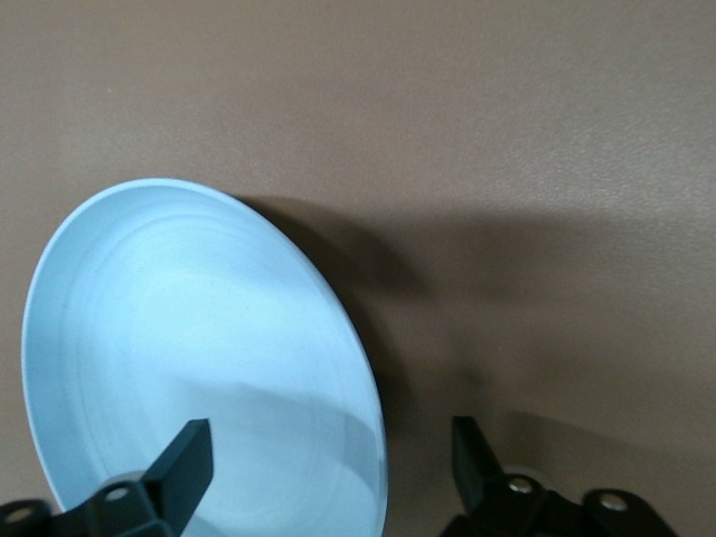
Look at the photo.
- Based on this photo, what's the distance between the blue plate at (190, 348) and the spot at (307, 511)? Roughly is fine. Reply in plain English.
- roughly 9cm
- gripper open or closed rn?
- The gripper is open, with a wide gap between its two black fingers.
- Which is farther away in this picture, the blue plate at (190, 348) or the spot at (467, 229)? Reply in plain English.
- The blue plate at (190, 348), by depth.
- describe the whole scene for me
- A pale blue, round, shallow dish fills much of the left side, partly hidden by a black gripper finger at the bottom. A second black finger is at the lower right, and the background is a plain brownish-tan surface. Soft dark shadows spread to the right of the dish.
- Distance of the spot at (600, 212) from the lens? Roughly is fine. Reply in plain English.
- Roughly 14cm.
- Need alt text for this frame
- A round, pale blue dish near two black gripper fingers against a plain brownish surface.
